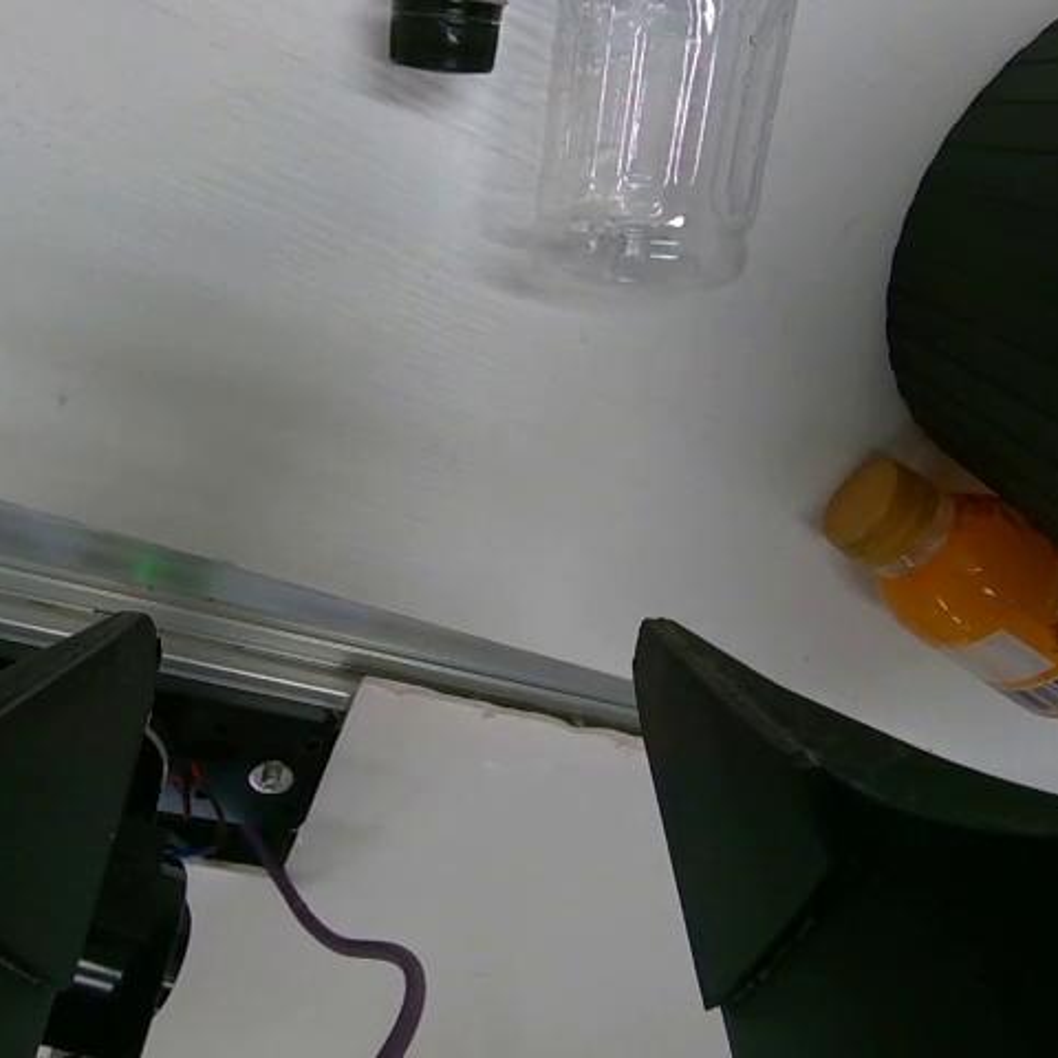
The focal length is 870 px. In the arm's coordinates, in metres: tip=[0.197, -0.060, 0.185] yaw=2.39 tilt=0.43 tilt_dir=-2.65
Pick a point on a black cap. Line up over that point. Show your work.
Black cap: pixel (435, 34)
Going straight down, the gripper lands at: (341, 355)
Error right in the image: about 0.028 m
Error up in the image: about 0.096 m
Image right, in the arm's axes = (cos(yaw), sin(yaw)) = (cos(2.39), sin(2.39)) = (-0.731, 0.683)
Image up, in the arm's axes = (-sin(yaw), cos(yaw)) = (-0.683, -0.731)
Move = error right * image right + error up * image up = 0.028 * (-0.731, 0.683) + 0.096 * (-0.683, -0.731) = (-0.086, -0.051) m
Goal = tip + move = (0.197, -0.060) + (-0.086, -0.051) = (0.111, -0.111) m
Distance to move = sqrt((-0.086)^2 + (-0.051)^2) = 0.100 m
Already lined up (within 0.02 m)? 0.100 >= 0.02, so no
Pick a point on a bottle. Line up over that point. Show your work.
Bottle: pixel (975, 578)
Going straight down, the gripper lands at: (341, 355)
Error right in the image: about 0.224 m
Error up in the image: about -0.077 m
Image right, in the arm's axes = (cos(yaw), sin(yaw)) = (cos(2.39), sin(2.39)) = (-0.731, 0.683)
Image up, in the arm's axes = (-sin(yaw), cos(yaw)) = (-0.683, -0.731)
Move = error right * image right + error up * image up = 0.224 * (-0.731, 0.683) + (-0.077) * (-0.683, -0.731) = (-0.111, 0.209) m
Goal = tip + move = (0.197, -0.060) + (-0.111, 0.209) = (0.086, 0.149) m
Distance to move = sqrt((-0.111)^2 + 0.209^2) = 0.237 m
Already lined up (within 0.02 m)? 0.237 >= 0.02, so no
